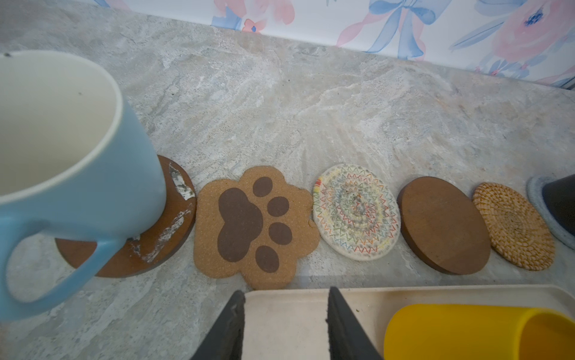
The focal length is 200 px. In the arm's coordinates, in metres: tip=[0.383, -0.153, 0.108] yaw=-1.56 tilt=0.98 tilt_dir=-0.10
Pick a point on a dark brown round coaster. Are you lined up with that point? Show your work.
Dark brown round coaster: pixel (444, 229)
Where the gripper would land if lowered vertically: (264, 303)
Error right in the picture ≈ 0.201 m
Error up in the picture ≈ 0.066 m
Picture right, in the arm's axes = (cos(yaw), sin(yaw)) = (cos(-1.56), sin(-1.56)) = (0.011, -1.000)
Picture up, in the arm's axes = (-sin(yaw), cos(yaw)) = (1.000, 0.011)
Move = error right · picture right + error up · picture up = 0.201 · (0.011, -1.000) + 0.066 · (1.000, 0.011) = (0.068, -0.200) m
Target = tip + move = (0.383, -0.153) + (0.068, -0.200) = (0.451, -0.353) m
Length of the move = √(0.068² + (-0.200)²) = 0.211 m
Lined up (within 0.02 m)? 0.211 ≥ 0.02, so no
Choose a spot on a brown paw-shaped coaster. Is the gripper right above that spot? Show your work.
Brown paw-shaped coaster: pixel (256, 230)
Where the gripper would land if lowered vertically: (264, 303)
Error right in the picture ≈ -0.010 m
Error up in the picture ≈ 0.057 m
Picture right, in the arm's axes = (cos(yaw), sin(yaw)) = (cos(-1.56), sin(-1.56)) = (0.011, -1.000)
Picture up, in the arm's axes = (-sin(yaw), cos(yaw)) = (1.000, 0.011)
Move = error right · picture right + error up · picture up = -0.010 · (0.011, -1.000) + 0.057 · (1.000, 0.011) = (0.057, 0.011) m
Target = tip + move = (0.383, -0.153) + (0.057, 0.011) = (0.440, -0.142) m
Length of the move = √(0.057² + 0.011²) = 0.058 m
Lined up (within 0.02 m)? 0.058 ≥ 0.02, so no
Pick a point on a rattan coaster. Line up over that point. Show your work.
Rattan coaster: pixel (522, 239)
Where the gripper would land if lowered vertically: (264, 303)
Error right in the picture ≈ 0.316 m
Error up in the picture ≈ 0.062 m
Picture right, in the arm's axes = (cos(yaw), sin(yaw)) = (cos(-1.56), sin(-1.56)) = (0.011, -1.000)
Picture up, in the arm's axes = (-sin(yaw), cos(yaw)) = (1.000, 0.011)
Move = error right · picture right + error up · picture up = 0.316 · (0.011, -1.000) + 0.062 · (1.000, 0.011) = (0.065, -0.315) m
Target = tip + move = (0.383, -0.153) + (0.065, -0.315) = (0.448, -0.468) m
Length of the move = √(0.065² + (-0.315)²) = 0.322 m
Lined up before moving (within 0.02 m)? 0.322 ≥ 0.02, so no
